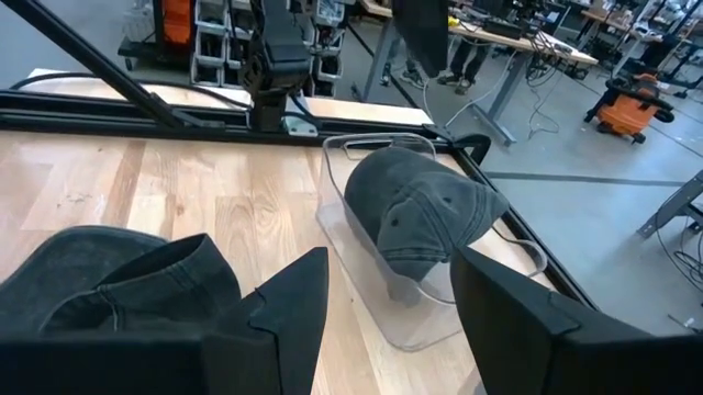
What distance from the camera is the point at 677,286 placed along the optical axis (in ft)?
6.713

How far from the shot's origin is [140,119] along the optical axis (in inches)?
20.39

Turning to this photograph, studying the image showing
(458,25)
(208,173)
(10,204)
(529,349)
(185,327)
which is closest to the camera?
(529,349)

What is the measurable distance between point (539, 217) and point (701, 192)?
99.4 cm

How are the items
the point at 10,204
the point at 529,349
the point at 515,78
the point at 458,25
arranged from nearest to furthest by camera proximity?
the point at 529,349
the point at 10,204
the point at 458,25
the point at 515,78

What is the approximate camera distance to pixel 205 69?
6.913 feet

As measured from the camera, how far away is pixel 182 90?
622 mm

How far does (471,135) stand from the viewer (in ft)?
2.332

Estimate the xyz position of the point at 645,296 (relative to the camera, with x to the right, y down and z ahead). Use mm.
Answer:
(1592, 533, 1907)

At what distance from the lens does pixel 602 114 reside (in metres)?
3.672

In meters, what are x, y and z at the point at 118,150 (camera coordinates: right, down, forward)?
(-0.323, -0.066, 0.481)

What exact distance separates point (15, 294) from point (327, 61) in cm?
218.4

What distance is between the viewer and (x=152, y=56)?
2.267 meters

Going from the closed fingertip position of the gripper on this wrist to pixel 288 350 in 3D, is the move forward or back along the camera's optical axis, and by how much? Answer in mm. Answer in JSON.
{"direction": "back", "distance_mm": 44}

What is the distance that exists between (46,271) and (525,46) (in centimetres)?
273.0

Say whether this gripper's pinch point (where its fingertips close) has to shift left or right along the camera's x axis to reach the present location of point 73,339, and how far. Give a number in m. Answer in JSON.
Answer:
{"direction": "left", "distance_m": 0.038}

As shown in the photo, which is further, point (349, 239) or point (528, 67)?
point (528, 67)

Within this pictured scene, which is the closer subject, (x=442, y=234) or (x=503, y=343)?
(x=503, y=343)

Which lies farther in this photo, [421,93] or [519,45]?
[421,93]

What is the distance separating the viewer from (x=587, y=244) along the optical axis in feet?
6.992

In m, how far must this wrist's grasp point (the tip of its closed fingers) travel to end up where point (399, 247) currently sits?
0.231

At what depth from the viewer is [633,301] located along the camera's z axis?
1851 millimetres

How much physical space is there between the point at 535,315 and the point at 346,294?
34.9 centimetres

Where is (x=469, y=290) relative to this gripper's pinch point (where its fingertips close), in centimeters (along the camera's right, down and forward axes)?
(1.9, 0.4, -2.0)

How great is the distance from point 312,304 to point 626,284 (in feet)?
8.039

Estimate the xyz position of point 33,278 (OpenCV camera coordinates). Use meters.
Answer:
(-0.277, 0.068, 0.303)

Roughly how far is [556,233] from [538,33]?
1547 millimetres
